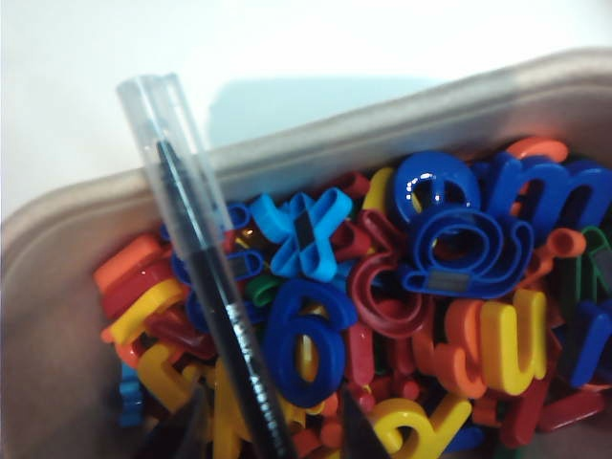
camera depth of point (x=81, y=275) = 5 inches
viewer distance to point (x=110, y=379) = 5 inches
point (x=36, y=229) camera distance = 4 inches
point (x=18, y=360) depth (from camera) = 4 inches
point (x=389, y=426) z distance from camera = 4 inches
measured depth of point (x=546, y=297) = 4 inches
